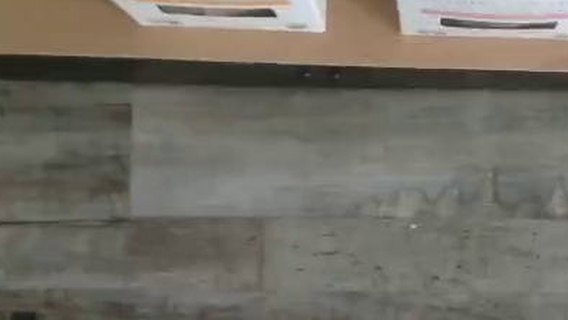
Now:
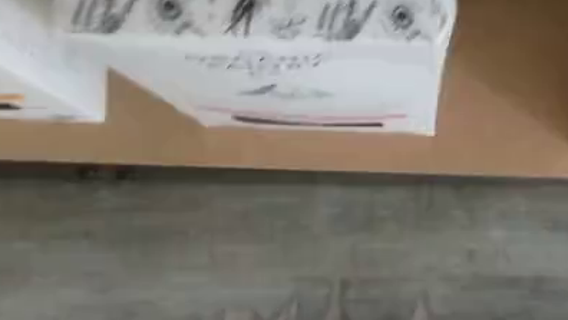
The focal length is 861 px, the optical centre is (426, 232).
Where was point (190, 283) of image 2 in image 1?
[371, 170]
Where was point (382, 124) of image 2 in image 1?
[556, 24]
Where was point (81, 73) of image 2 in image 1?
out of view
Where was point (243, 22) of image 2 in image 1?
out of view
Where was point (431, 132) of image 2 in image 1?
out of view
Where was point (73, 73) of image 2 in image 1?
out of view
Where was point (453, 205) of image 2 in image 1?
out of view
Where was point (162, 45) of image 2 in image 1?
out of view
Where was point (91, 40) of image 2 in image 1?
out of view
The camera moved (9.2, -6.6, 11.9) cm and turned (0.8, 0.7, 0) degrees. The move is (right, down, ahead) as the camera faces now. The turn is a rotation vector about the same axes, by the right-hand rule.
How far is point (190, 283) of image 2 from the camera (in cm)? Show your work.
Match in image 1: (371, 170)
Lens distortion: small
Corrected for the turn = (371, 170) rotated by (-0.8, -0.7, 0) degrees = (360, 182)
Parallax in x = 360 - 190 = 170 px
Pixels from centre = 360 - 426 = -66 px
Depth = (focal length * move right - pixels from centre * move ahead) / parallax = (861 * 9.2 - (-66) * 11.9) / 170 = (7921.2 - (-785.4)) / 170 = 8706.6 / 170 = 51.2 cm
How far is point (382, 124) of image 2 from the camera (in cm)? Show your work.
Match in image 1: (556, 24)
Lens distortion: small
Corrected for the turn = (556, 24) rotated by (-0.8, -0.7, 0) degrees = (545, 37)
Parallax in x = 545 - 382 = 163 px
Pixels from centre = 545 - 426 = 119 px
Depth = (focal length * move right - pixels from centre * move ahead) / parallax = (861 * 9.2 - 119 * 11.9) / 163 = (7921.2 - 1416.1) / 163 = 6505.1 / 163 = 39.9 cm
